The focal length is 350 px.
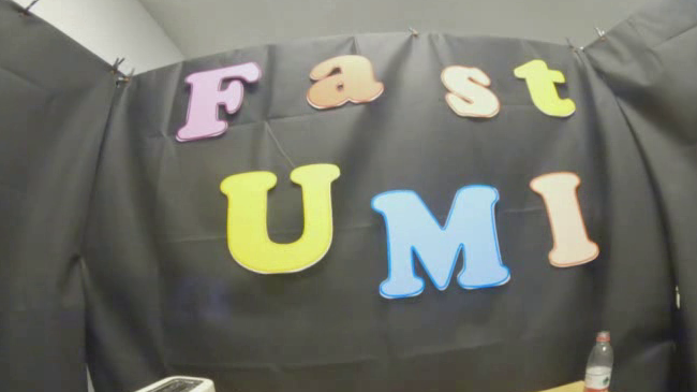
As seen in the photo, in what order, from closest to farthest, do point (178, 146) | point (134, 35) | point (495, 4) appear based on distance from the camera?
point (178, 146)
point (134, 35)
point (495, 4)

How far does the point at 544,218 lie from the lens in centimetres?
94.8

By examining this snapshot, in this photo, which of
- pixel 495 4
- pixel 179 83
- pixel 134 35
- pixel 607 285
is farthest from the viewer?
pixel 495 4

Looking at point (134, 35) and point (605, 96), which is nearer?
point (605, 96)

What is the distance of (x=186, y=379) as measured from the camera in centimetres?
63.1

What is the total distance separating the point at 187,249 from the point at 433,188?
2.504 ft

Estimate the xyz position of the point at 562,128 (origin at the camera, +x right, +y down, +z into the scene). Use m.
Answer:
(0.773, -0.306, 1.058)

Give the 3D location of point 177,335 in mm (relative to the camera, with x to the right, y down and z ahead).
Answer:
(-507, 452, 841)

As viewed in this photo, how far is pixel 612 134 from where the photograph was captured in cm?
100.4

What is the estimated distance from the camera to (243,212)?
967mm

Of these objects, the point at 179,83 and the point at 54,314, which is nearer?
the point at 54,314

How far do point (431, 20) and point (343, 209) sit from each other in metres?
2.11

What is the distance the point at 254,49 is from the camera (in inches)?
49.77

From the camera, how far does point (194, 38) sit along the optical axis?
239.2 cm

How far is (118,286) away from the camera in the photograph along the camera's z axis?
865 mm

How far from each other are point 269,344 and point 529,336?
758mm

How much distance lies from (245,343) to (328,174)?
0.60m

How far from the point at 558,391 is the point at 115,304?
1.38 metres

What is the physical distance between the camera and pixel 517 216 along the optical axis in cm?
95.5

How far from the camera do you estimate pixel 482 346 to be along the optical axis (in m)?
0.83

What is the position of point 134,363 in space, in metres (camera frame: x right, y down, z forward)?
(-0.659, 0.557, 0.779)

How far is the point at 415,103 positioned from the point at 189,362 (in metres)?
1.17
